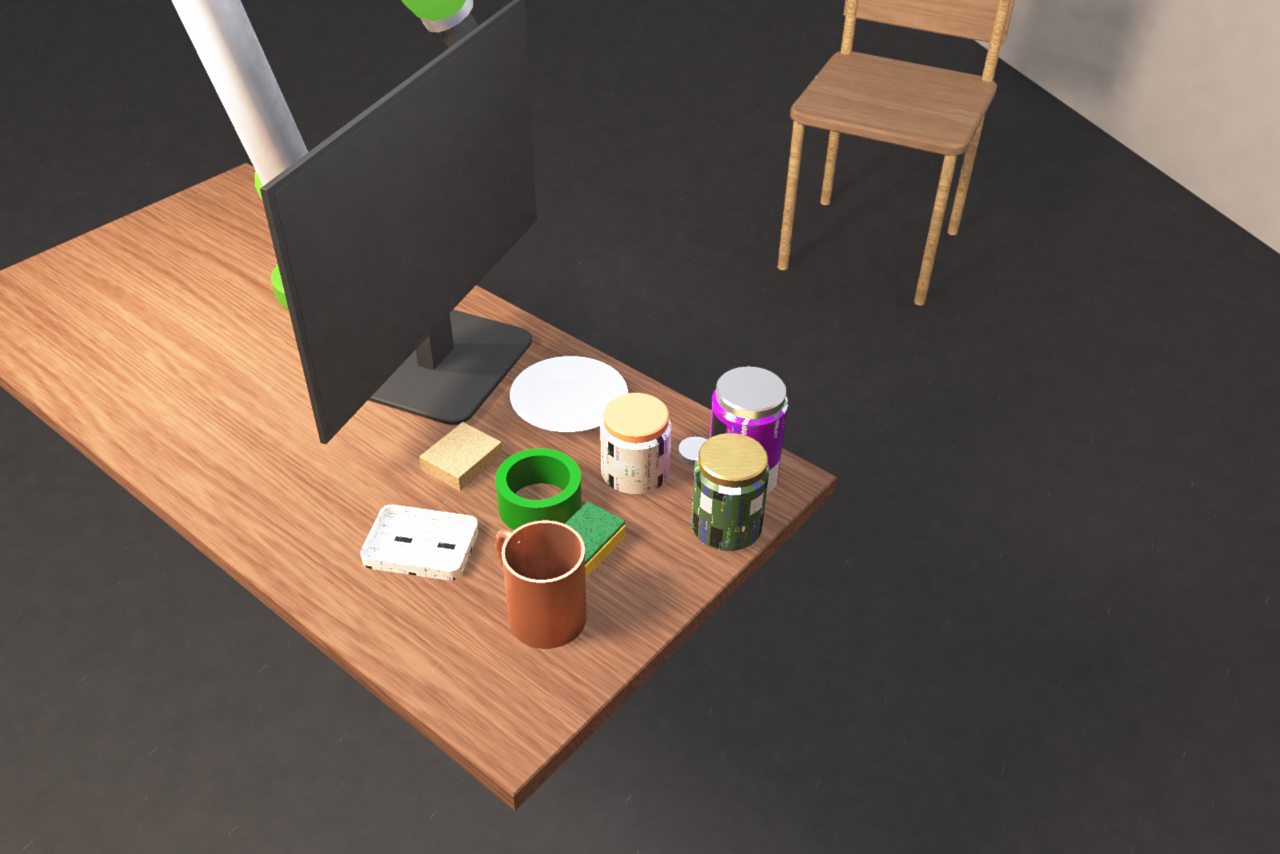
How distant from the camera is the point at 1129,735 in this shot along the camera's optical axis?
199.2 cm

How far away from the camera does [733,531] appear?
1290 millimetres

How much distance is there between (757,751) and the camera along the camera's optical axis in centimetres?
195.9

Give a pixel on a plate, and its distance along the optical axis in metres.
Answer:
(566, 393), 1.524 metres

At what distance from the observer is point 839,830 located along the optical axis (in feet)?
6.070

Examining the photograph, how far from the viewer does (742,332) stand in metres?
2.862

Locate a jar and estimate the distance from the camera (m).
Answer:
(729, 492), 1.251 m

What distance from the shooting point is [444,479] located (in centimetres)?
139.4

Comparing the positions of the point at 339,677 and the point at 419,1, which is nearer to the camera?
the point at 419,1

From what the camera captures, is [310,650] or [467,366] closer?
[467,366]

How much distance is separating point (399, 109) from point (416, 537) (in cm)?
49.2

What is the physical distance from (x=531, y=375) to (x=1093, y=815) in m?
1.200

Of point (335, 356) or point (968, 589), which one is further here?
point (968, 589)

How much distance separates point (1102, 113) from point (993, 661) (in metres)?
2.328

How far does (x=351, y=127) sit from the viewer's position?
47.44 inches

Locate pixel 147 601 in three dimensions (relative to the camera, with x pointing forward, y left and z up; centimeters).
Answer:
(219.0, 95.6, -33.9)

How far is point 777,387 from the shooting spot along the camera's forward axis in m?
1.315

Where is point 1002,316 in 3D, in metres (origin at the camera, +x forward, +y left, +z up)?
(2.928, -0.941, 0.287)

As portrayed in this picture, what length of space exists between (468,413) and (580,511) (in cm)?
25.1
